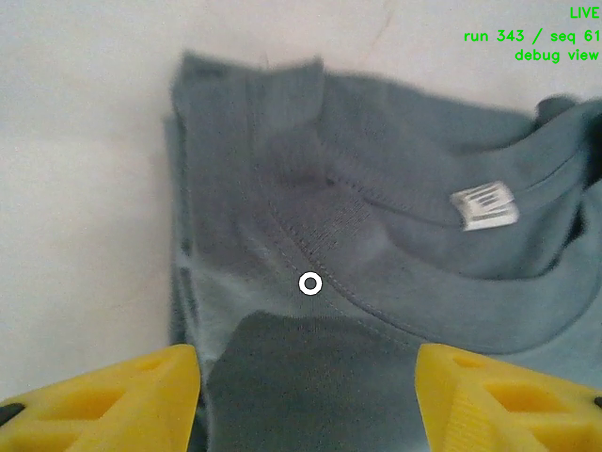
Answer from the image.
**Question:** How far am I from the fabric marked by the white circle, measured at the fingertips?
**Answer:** 3.6 cm

